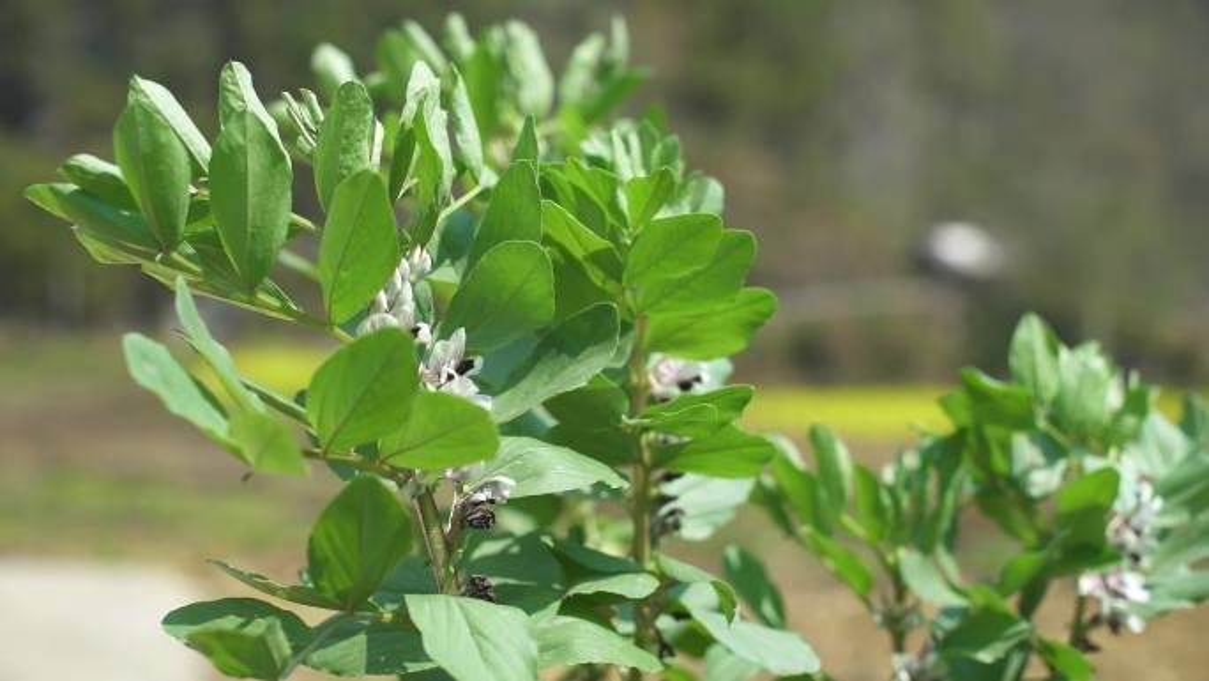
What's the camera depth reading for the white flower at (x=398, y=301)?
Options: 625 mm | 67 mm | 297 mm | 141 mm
625 mm

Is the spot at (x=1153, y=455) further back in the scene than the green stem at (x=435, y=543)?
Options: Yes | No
Yes

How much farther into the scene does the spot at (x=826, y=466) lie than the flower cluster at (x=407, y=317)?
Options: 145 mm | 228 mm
228 mm

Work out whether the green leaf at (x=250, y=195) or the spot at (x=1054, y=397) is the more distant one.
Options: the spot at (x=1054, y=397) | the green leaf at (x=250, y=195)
the spot at (x=1054, y=397)

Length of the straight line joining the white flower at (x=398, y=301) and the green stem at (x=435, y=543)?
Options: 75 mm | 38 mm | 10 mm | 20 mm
75 mm

